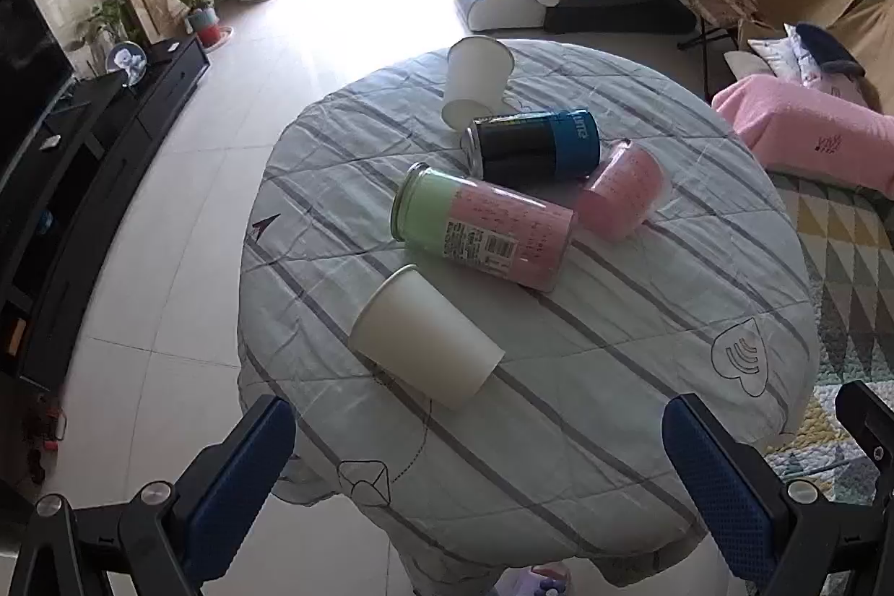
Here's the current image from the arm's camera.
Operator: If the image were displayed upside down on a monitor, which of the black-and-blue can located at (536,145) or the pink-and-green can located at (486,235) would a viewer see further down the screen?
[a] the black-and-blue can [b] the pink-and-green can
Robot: [a] the black-and-blue can
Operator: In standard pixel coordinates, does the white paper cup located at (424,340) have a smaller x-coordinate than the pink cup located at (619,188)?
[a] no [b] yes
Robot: [b] yes
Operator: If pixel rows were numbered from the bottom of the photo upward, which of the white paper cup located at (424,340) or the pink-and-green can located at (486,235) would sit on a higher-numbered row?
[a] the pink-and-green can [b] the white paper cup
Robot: [a] the pink-and-green can
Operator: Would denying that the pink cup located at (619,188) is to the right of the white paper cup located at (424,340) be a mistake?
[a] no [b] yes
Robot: [b] yes
